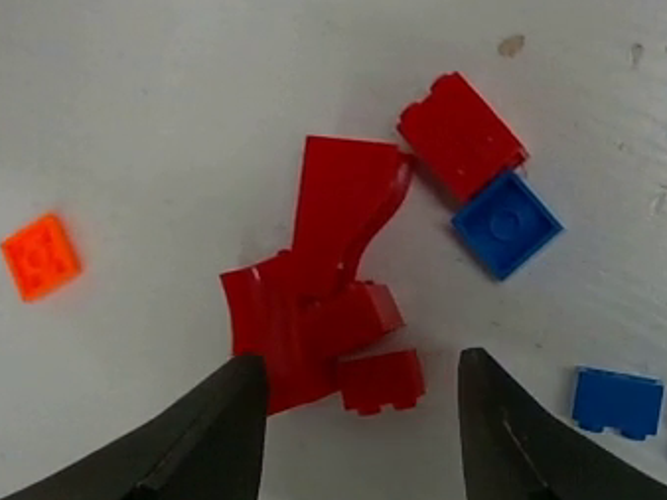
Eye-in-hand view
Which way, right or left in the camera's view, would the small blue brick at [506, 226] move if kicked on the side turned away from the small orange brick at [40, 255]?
left

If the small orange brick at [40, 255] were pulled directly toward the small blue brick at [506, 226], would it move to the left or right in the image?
right

